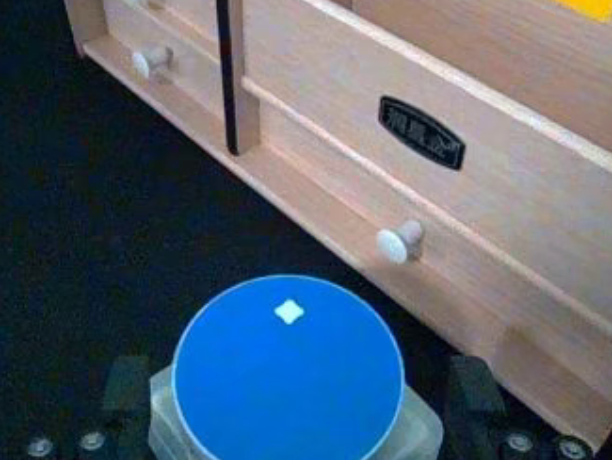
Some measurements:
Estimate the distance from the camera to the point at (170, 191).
Maybe 29.1cm.
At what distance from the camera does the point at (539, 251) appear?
About 20.3cm.
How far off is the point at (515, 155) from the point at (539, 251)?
My estimate is 2.9cm.
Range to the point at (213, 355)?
Approximately 17.8cm.
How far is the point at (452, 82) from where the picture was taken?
Roughly 19.2cm.
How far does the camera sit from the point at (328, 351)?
17.9cm or so.
